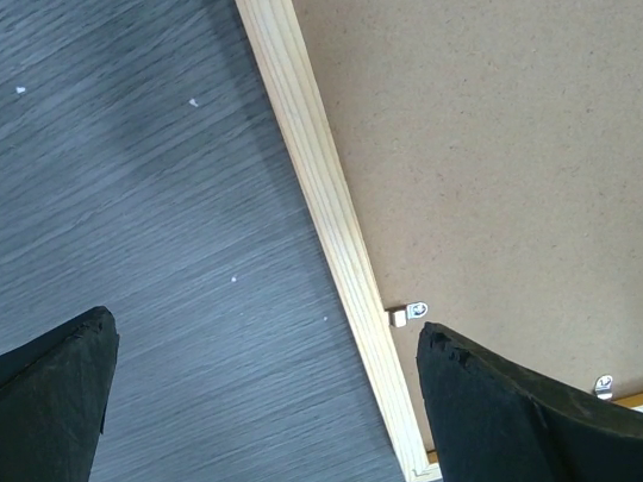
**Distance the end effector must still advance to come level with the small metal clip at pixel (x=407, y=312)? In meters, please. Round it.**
0.05

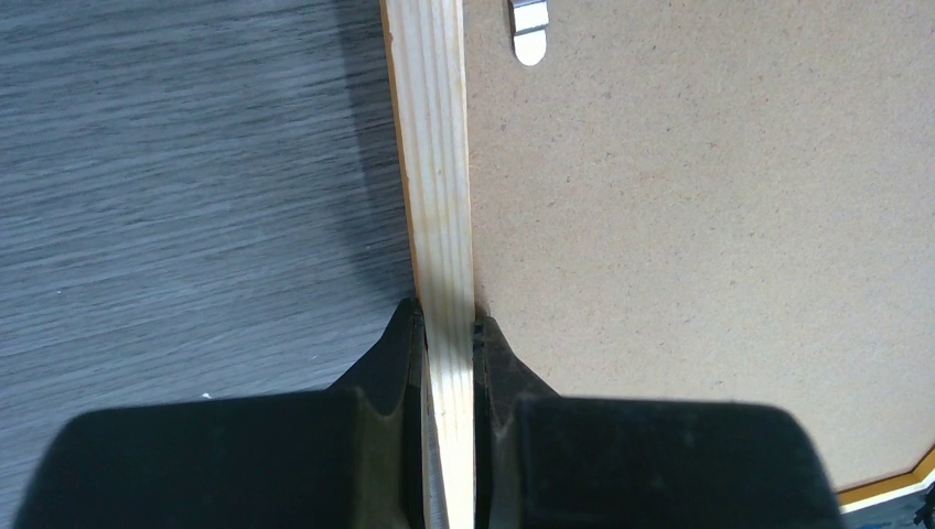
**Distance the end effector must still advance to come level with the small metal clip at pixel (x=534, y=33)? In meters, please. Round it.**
0.03

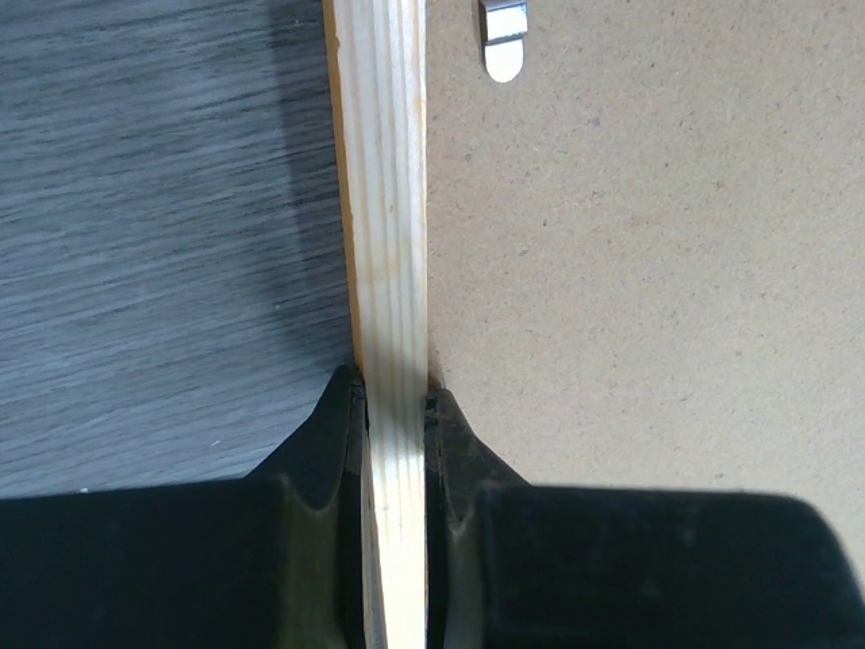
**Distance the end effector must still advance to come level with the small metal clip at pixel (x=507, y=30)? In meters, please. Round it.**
0.03

